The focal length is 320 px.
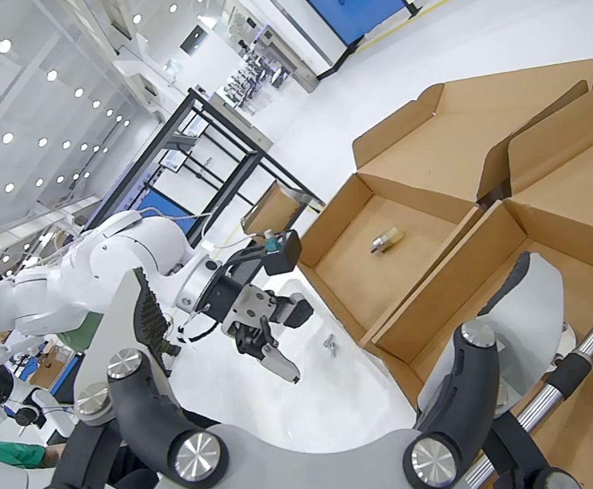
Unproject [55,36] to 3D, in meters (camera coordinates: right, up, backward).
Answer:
(-2.872, 2.453, -3.781)

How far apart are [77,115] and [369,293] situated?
227.02 inches

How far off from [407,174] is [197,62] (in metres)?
5.242

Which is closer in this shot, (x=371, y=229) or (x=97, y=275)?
(x=97, y=275)

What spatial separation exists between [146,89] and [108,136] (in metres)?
0.935

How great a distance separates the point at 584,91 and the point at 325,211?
1.422ft

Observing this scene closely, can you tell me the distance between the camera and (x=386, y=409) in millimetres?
374

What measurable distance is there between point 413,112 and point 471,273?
1.325ft

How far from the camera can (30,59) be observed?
368.1 centimetres

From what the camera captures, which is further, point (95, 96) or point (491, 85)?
point (95, 96)

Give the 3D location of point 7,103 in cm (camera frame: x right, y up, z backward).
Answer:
(-330.8, 160.4, -371.0)

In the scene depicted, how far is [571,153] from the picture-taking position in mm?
307

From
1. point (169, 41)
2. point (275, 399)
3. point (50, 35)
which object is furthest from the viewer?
point (169, 41)

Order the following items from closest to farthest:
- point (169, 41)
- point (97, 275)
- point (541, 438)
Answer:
point (541, 438), point (97, 275), point (169, 41)

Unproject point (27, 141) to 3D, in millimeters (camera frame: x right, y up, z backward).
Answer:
(-3556, 1353, -4359)

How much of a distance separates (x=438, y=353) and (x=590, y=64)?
393mm

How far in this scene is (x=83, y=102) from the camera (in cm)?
477.4

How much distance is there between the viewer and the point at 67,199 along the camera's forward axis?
505.4 centimetres

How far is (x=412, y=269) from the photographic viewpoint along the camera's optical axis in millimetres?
456

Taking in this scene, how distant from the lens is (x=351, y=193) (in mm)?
632

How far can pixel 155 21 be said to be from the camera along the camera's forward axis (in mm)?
4541

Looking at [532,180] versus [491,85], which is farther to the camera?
[491,85]

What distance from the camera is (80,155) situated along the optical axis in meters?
4.971
